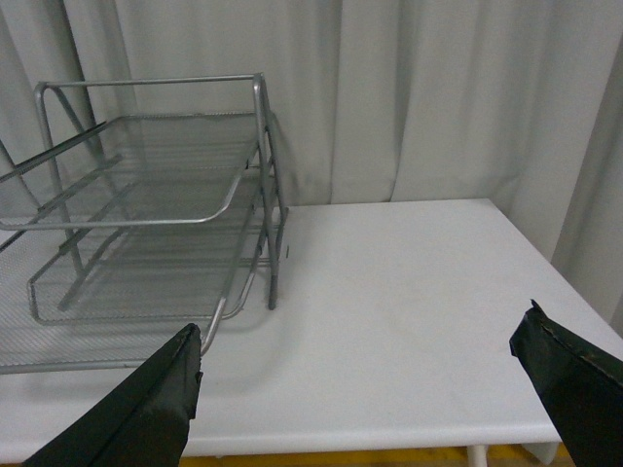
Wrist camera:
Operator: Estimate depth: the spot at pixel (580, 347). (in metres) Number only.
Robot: 0.080
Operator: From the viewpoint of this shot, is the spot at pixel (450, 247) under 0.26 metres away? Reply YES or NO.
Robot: NO.
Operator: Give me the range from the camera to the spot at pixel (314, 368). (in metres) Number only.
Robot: 0.413
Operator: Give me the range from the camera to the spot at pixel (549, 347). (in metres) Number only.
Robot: 0.086
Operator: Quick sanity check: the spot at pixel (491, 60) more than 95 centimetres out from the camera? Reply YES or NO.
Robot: NO.
